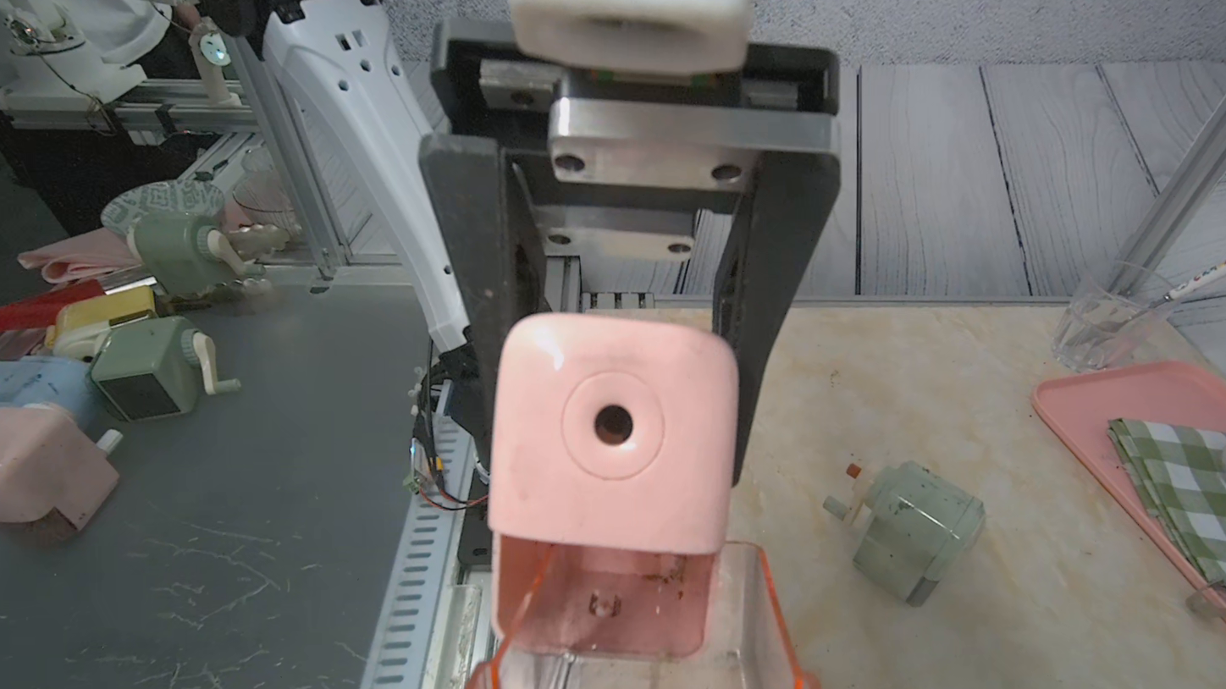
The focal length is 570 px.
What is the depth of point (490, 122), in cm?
14.9
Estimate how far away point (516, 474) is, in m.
0.123
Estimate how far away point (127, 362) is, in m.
0.480
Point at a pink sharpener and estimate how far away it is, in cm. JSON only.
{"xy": [24, 473], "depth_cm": 39.4}
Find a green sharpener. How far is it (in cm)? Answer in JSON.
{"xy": [154, 367], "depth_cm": 47.9}
